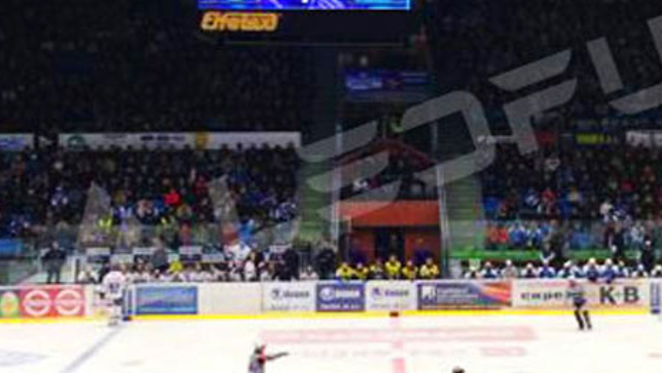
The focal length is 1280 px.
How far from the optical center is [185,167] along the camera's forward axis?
127 feet

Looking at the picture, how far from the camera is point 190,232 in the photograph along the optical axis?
33.1 metres

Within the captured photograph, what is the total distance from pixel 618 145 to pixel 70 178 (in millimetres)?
16720

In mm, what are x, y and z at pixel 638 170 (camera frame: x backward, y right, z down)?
(-38207, 9297, -478)

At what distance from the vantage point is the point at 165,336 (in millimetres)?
29067

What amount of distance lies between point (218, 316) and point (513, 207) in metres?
9.74

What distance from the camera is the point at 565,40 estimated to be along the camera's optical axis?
44656 mm

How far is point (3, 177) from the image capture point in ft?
126

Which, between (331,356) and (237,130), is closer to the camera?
(331,356)

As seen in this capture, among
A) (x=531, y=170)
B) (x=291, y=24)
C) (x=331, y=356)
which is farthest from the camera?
(x=531, y=170)

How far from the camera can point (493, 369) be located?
955 inches

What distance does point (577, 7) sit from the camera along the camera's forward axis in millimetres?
46061

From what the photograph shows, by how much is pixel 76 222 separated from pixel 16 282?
4.85 metres

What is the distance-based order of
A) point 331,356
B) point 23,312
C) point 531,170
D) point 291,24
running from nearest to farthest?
point 291,24 < point 331,356 < point 23,312 < point 531,170

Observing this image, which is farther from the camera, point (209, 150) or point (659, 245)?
point (209, 150)

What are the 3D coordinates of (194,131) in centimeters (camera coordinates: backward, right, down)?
(-4115, -432, -175)

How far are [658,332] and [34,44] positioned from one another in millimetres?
25968

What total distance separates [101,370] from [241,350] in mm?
3256

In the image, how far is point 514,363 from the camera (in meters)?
24.8

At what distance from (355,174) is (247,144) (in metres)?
4.21

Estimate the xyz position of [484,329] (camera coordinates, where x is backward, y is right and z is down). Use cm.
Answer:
(-2921, 351, 326)

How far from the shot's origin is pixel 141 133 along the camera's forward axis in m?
40.9

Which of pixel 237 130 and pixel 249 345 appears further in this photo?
pixel 237 130
